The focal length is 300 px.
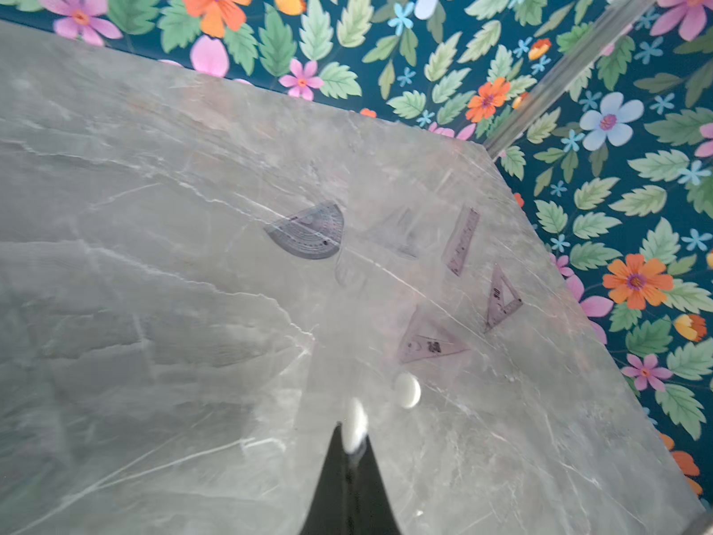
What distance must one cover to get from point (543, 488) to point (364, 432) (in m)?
0.333

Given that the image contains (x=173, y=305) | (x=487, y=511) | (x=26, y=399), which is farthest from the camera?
(x=487, y=511)

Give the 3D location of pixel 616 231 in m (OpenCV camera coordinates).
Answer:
(0.466, -0.060, 0.537)

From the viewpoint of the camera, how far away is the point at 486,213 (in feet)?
1.724

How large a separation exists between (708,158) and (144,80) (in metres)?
0.757

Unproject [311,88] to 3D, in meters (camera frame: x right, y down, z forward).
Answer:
(-0.070, -0.254, 0.455)

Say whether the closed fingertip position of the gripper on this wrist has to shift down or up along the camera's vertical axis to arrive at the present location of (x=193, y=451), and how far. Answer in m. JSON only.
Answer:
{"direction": "down", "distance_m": 0.061}

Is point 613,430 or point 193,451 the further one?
point 613,430

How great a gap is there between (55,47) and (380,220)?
0.365 meters

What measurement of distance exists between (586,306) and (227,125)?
678 mm

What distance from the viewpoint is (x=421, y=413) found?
0.281m

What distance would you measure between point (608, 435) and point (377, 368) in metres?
0.354

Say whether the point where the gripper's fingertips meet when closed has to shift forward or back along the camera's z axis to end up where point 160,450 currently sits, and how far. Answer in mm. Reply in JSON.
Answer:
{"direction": "forward", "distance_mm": 89}

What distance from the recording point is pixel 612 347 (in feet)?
1.813

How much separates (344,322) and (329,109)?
321mm

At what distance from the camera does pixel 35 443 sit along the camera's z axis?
16.2 cm

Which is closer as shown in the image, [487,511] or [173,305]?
[173,305]

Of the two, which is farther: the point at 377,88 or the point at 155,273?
the point at 377,88

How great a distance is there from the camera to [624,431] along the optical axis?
41.4 centimetres

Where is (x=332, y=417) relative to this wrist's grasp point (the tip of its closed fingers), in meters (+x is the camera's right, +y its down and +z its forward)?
(-0.019, 0.063, 0.147)

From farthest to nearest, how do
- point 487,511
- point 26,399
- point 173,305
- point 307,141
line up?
point 307,141, point 487,511, point 173,305, point 26,399

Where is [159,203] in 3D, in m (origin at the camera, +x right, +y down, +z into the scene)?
(-0.172, -0.053, 0.260)

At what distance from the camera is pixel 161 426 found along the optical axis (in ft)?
0.625

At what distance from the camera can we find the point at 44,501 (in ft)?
0.505

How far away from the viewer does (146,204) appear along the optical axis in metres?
0.254

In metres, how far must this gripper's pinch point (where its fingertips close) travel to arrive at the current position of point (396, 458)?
0.187

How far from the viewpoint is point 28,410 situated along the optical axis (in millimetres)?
166
